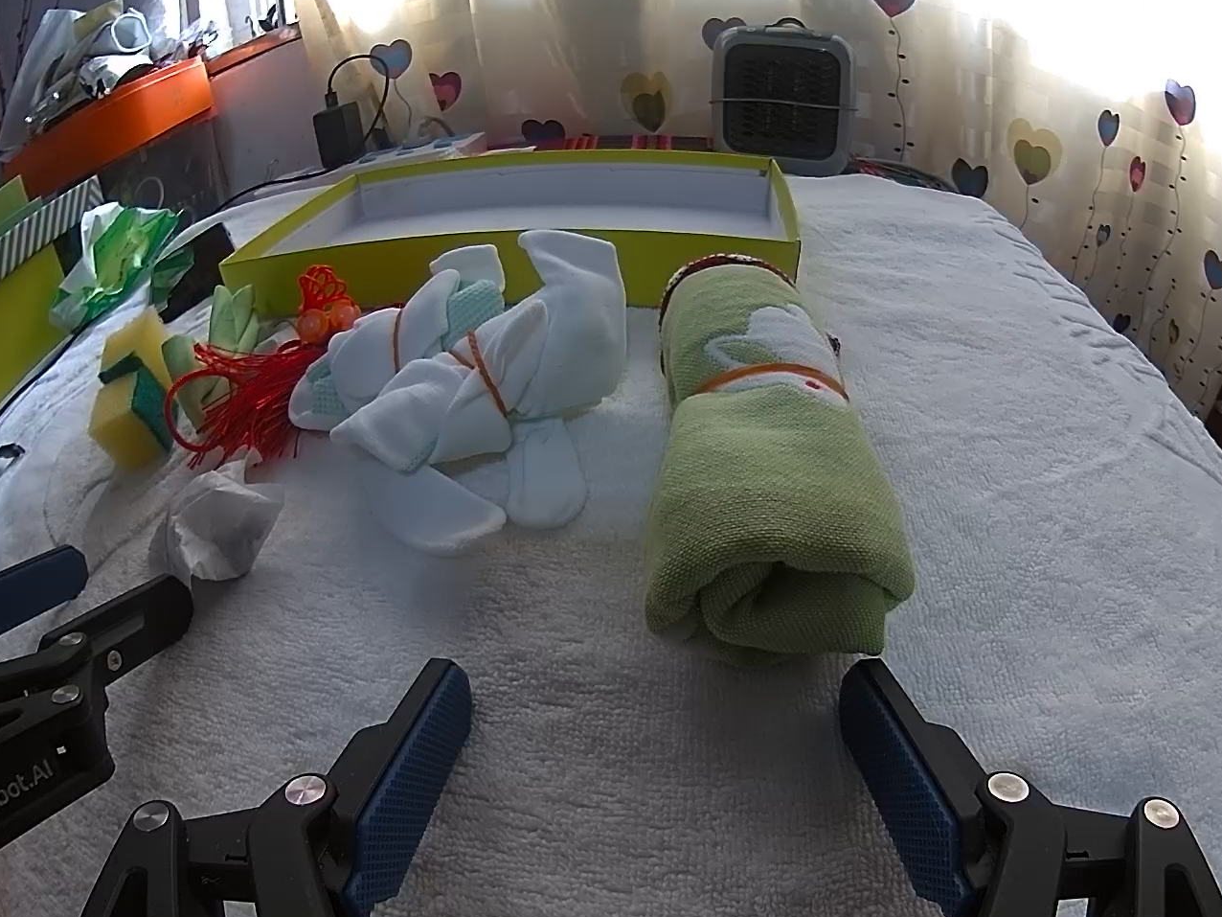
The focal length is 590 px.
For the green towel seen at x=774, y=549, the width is 4.5 centimeters.
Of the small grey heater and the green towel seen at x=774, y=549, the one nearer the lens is the green towel.
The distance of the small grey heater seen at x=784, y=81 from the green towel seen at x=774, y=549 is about 44.7 centimeters.
